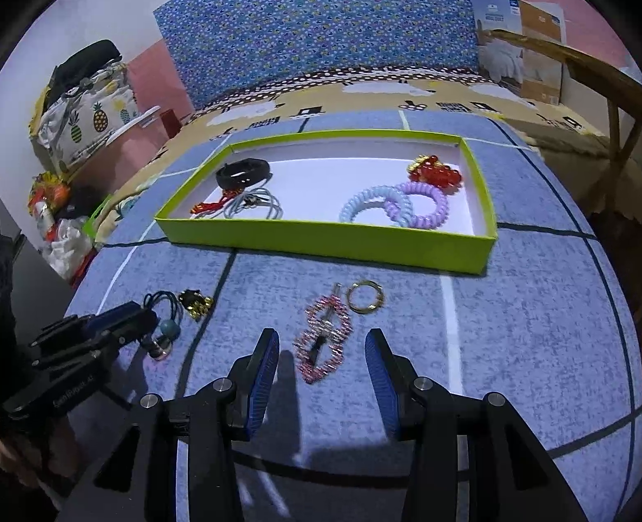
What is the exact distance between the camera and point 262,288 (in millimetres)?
166

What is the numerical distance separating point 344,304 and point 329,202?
0.100m

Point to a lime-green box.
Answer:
[322, 243]

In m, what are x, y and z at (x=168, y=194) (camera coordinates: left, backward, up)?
(0.221, -0.313, 0.099)

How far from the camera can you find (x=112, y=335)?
112 mm

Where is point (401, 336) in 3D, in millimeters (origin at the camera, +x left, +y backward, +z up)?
(-44, -128, -40)

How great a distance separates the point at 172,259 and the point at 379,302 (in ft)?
0.618

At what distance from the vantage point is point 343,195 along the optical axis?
0.216 metres

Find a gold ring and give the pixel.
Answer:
(365, 297)

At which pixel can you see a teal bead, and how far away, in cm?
(167, 321), 14.9 cm

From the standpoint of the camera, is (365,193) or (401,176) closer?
(365,193)

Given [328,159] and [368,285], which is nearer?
[368,285]

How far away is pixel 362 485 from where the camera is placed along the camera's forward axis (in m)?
0.080

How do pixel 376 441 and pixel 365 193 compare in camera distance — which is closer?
pixel 376 441

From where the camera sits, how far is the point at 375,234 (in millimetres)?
142

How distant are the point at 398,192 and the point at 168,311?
19.6 centimetres

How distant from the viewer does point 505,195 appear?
182 mm

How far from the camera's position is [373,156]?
252mm

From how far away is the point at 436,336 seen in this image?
123 millimetres

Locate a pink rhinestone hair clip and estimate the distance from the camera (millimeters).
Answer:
[324, 340], 135 millimeters

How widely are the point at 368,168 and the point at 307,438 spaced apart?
23.4cm
